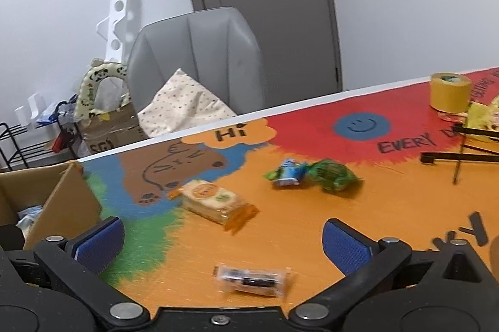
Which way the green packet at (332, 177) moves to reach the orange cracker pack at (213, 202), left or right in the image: left.
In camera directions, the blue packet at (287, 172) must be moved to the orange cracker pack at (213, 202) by 88mm to the left, 31mm down and 21mm back.
